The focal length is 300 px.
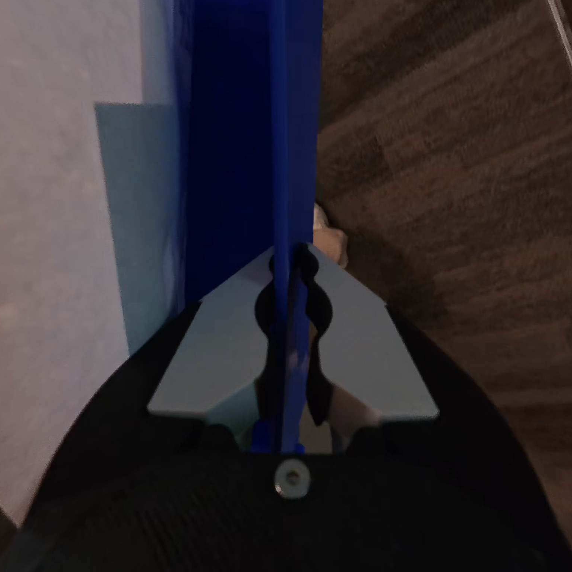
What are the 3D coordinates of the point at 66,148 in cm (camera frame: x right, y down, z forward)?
(-5.1, -3.3, 7.0)

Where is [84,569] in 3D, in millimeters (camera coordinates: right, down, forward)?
(-27, 38, 43)

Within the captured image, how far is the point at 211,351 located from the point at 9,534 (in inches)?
38.26

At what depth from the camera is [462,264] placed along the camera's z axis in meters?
0.904

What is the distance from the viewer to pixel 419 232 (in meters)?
0.936

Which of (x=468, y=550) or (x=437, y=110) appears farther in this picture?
(x=437, y=110)

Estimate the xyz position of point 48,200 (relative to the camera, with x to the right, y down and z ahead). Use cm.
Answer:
(-5.4, -2.0, 6.9)

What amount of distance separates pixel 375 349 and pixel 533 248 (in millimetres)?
1000

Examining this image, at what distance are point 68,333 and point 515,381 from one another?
117.5 cm

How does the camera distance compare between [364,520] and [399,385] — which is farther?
[399,385]

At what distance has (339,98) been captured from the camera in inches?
36.83

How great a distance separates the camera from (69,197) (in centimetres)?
7.3

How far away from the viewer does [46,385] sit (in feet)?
0.262

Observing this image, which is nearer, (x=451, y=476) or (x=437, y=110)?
(x=451, y=476)

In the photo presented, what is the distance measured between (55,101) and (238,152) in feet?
0.469

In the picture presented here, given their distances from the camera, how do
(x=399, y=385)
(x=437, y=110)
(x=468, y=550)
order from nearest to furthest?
(x=468, y=550) → (x=399, y=385) → (x=437, y=110)

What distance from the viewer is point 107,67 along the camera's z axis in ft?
0.247

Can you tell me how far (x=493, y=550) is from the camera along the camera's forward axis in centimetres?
4.3

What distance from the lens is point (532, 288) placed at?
2.745 ft

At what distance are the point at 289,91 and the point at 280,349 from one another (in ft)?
0.303

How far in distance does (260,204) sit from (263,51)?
0.315ft

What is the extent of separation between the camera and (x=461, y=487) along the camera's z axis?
0.051 meters

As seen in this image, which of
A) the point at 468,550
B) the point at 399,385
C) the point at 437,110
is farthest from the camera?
the point at 437,110
